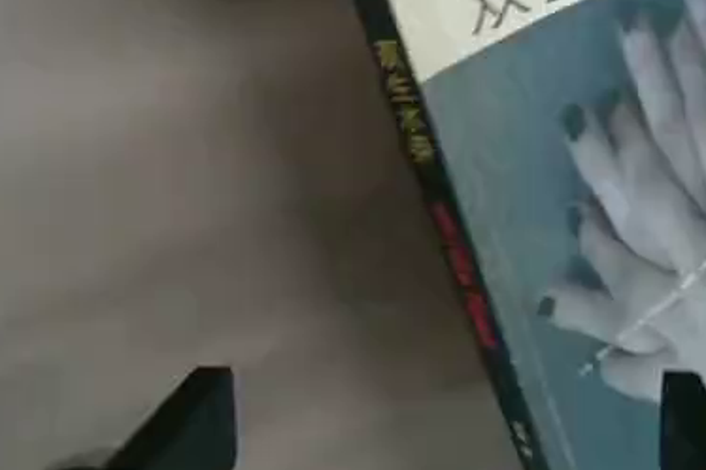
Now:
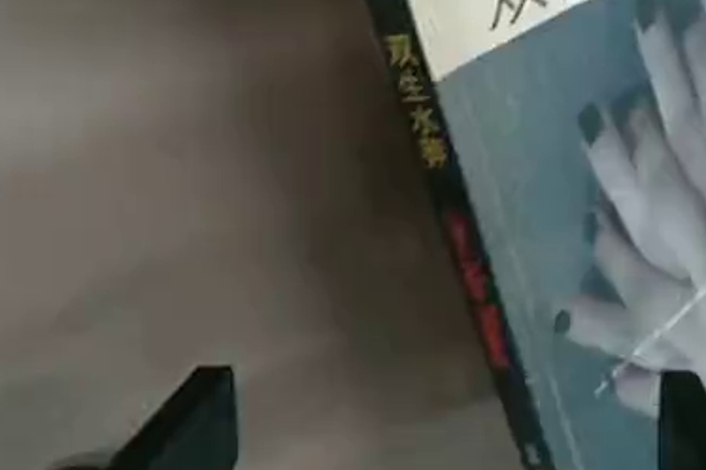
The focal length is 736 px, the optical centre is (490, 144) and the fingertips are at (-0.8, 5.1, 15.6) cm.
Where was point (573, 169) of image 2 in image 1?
[557, 164]
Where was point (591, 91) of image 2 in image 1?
[574, 91]
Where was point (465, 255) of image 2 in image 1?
[452, 244]
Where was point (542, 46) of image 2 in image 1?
[525, 49]
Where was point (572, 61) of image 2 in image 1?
[555, 63]
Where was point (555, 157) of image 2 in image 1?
[539, 153]
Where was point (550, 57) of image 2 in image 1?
[533, 59]
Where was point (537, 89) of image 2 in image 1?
[520, 89]
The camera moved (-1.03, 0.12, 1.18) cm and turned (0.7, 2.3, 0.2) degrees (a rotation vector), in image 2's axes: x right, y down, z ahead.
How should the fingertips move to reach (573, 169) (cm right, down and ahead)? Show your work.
Match in image 1: (557, 164)
Lens distortion: small
With the camera's turn undone = (557, 164) rotated by (-0.7, -2.3, -0.2) degrees = (527, 173)
Disparity in x = 527 - 573 = -46 px
Pixels from centre = 527 - 490 = 37 px
Depth = (focal length * move right - pixels from centre * move ahead) / disparity = (736 * (-1.03) - 37 * 1.18) / (-46) = (-758.08 - 43.66) / (-46) = -801.74 / (-46) = 17.4 cm
Right of the camera = (x - centre x) * depth / focal length = (573 - 490) * 17.4 / 736 = 2.0 cm
Down from the camera = (y - centre y) * depth / focal length = (169 - 144) * 17.4 / 736 = 0.6 cm
Offset = (right, down, depth) - fingertips = (2.0, 0.6, 17.4) - (-0.8, 5.1, 15.6) = (2.8, -4.5, 1.8) cm
Would closing now pinch that exact spot? no
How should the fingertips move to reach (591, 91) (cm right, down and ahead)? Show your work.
Match in image 1: (574, 91)
Lens distortion: small
With the camera's turn undone = (574, 91) rotated by (-0.7, -2.3, -0.2) degrees = (544, 100)
Disparity in x = 544 - 591 = -47 px
Pixels from centre = 544 - 490 = 54 px
Depth = (focal length * move right - pixels from centre * move ahead) / disparity = (736 * (-1.03) - 54 * 1.18) / (-47) = (-758.08 - 63.72) / (-47) = -821.8 / (-47) = 17.5 cm
Right of the camera = (x - centre x) * depth / focal length = (591 - 490) * 17.5 / 736 = 2.4 cm
Down from the camera = (y - centre y) * depth / focal length = (91 - 144) * 17.5 / 736 = -1.3 cm
Offset = (right, down, depth) - fingertips = (2.4, -1.3, 17.5) - (-0.8, 5.1, 15.6) = (3.2, -6.4, 1.9) cm
Would closing now pinch that exact spot? no
